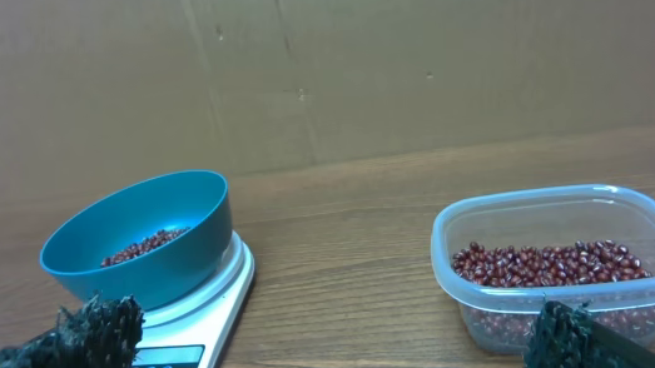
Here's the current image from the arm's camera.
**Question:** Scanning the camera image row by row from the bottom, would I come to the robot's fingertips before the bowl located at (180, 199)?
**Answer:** Yes.

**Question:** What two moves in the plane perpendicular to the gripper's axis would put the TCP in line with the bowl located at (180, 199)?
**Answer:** In the tool frame, pointing the fingers straight at the bowl located at (180, 199) calls for a shift of 17.8 cm to the left and 14.3 cm down.

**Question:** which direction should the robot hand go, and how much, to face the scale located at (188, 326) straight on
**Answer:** About 12.9 cm to the left and 19.0 cm down.

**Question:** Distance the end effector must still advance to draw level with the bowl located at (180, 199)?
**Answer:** Approx. 32.3 cm.

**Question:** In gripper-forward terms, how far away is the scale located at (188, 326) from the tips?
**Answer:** 18.6 cm.

